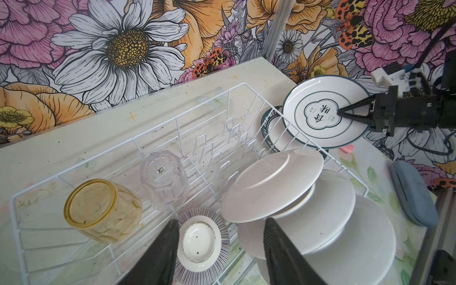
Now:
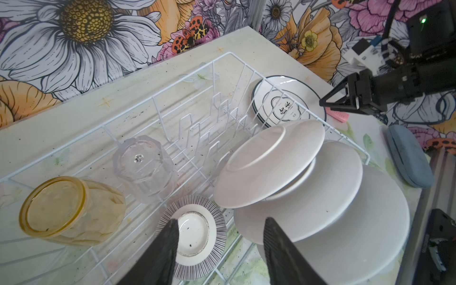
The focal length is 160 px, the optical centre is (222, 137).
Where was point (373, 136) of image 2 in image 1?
[377, 170]
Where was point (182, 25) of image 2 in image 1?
[204, 54]
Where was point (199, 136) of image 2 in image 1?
[211, 155]
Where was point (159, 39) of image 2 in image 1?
[183, 65]
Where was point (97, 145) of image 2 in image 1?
[121, 153]
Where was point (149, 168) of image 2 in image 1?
[169, 179]
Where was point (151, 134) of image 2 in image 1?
[168, 147]
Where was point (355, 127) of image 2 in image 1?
[360, 159]
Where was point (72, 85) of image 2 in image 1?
[106, 99]
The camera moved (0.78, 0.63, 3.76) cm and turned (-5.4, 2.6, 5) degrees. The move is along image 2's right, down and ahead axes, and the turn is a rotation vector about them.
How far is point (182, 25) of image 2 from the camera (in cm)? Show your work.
Match in image 1: (204, 54)
Lens distortion: small, but non-square pixels can throw off triangulation
Depth ~ 48.5 cm
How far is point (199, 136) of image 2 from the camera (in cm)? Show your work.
Match in image 1: (211, 155)
Lens distortion: small
Without the rotation = (211, 155) rotated by (5.4, -2.6, -5) degrees = (205, 141)
Shift in x = 205 - 199 = 6 px, too small to triangulate
Depth ~ 37.4 cm
